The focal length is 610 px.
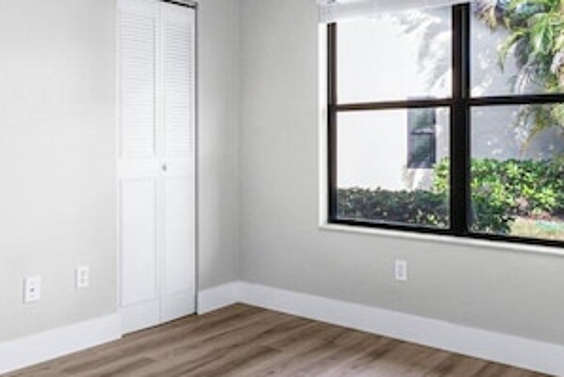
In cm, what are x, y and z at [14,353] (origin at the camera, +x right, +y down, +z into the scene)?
(-137, 84, 321)

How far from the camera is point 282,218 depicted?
13.8ft

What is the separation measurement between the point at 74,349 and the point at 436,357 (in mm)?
1997

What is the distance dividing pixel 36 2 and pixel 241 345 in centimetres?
220

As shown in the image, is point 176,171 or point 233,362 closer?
point 233,362

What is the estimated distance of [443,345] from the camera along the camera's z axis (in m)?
3.46

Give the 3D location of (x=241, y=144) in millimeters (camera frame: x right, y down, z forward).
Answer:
(-293, -326, 4417)

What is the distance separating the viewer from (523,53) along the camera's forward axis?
10.5 feet

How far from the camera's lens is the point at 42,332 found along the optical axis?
3328 mm

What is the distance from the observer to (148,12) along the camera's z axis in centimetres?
379

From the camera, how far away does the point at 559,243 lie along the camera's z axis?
3136 millimetres

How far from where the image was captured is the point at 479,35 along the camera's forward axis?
3359 mm

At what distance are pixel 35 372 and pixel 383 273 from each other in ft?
6.55

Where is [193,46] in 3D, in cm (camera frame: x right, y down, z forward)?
(-60, -97, 407)

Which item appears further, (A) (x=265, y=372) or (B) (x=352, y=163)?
(B) (x=352, y=163)

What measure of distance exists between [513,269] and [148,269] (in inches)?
85.9

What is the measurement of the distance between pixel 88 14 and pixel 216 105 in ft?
3.69

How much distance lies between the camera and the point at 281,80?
163 inches

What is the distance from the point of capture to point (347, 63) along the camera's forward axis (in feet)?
13.0

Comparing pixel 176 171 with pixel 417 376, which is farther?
pixel 176 171

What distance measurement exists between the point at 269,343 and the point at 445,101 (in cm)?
175
